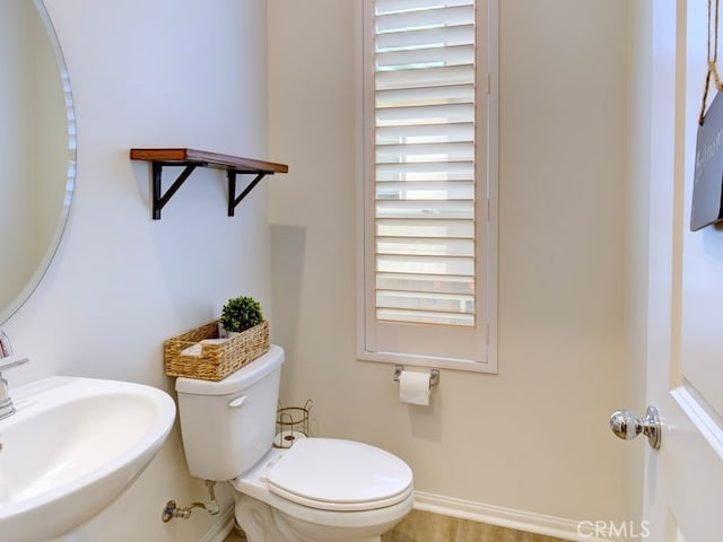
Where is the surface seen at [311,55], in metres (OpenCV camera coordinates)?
(-0.22, -0.94, 2.20)

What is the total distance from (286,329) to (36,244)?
4.15 ft

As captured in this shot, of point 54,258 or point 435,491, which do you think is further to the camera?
point 435,491

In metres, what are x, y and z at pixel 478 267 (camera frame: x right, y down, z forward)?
(0.47, -0.02, 2.01)

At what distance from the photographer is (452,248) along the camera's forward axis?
2035 millimetres

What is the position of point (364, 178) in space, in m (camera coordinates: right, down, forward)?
(0.01, -0.39, 2.14)

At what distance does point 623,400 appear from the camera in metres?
1.87

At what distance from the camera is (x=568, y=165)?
1897mm

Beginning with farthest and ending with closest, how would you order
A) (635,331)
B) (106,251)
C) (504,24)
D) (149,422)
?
1. (504,24)
2. (635,331)
3. (106,251)
4. (149,422)

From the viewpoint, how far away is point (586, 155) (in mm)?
1876

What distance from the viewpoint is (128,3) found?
1448 mm

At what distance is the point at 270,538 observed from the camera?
5.70 ft

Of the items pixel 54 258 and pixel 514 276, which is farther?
pixel 514 276

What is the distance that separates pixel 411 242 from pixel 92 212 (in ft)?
3.92

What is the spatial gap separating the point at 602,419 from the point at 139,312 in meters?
1.69

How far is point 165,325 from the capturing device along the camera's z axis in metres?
1.63

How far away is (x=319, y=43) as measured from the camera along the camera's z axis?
2186 mm

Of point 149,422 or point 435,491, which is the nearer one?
point 149,422

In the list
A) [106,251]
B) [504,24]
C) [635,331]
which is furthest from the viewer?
[504,24]

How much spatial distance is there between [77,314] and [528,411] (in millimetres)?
1626

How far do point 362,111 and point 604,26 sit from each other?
3.12 feet

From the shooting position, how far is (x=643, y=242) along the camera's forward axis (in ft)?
4.84

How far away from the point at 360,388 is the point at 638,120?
4.83ft
